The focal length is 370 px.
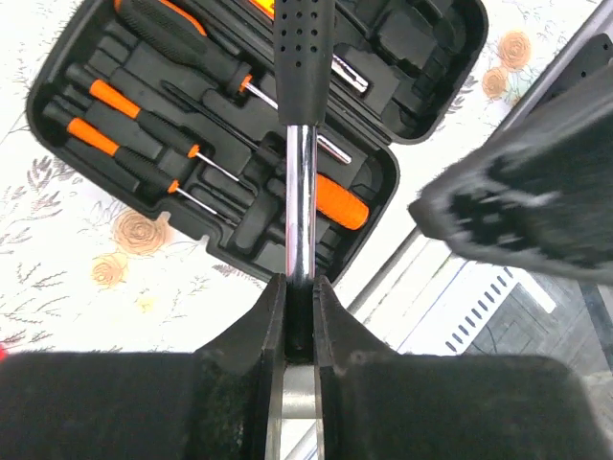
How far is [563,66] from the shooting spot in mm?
381

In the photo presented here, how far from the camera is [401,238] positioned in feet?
1.17

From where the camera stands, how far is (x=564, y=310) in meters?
0.43

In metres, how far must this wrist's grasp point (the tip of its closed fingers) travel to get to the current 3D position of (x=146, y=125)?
0.18

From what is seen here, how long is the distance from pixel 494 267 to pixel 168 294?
32.4 centimetres

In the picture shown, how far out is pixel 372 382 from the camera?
0.107ft

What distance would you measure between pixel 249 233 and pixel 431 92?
20.1 cm

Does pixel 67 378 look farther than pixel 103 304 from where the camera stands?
No

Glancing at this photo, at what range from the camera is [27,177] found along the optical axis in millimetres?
264

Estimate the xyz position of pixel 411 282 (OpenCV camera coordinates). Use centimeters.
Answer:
(10.0, 4.6, 36.4)

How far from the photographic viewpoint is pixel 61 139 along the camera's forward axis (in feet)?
0.80

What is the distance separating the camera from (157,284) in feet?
0.98

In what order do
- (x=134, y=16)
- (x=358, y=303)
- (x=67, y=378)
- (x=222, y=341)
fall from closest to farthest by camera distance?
(x=67, y=378)
(x=222, y=341)
(x=134, y=16)
(x=358, y=303)

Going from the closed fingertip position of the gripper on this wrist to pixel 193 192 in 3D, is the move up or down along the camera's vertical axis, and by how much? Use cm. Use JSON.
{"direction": "up", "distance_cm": 5.0}

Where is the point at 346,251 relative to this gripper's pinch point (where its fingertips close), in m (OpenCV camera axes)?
(0.035, -0.005, 0.164)

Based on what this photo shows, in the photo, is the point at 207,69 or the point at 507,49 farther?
the point at 507,49

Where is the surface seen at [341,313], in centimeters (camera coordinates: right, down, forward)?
(0.9, 2.2, 10.2)

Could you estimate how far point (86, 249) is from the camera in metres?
0.28

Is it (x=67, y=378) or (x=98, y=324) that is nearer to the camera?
(x=67, y=378)

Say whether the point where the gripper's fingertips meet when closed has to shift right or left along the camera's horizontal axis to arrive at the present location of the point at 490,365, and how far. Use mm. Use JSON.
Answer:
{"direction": "right", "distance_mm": 20}

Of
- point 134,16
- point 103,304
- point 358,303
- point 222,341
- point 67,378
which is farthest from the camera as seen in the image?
point 358,303

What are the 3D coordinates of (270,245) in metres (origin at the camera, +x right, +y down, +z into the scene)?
(-0.030, 0.008, 0.294)

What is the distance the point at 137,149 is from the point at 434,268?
0.28m

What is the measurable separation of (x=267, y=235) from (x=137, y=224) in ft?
0.33

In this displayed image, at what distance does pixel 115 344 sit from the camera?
0.29 meters

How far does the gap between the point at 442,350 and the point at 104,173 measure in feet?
1.14

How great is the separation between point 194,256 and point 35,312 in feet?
0.40
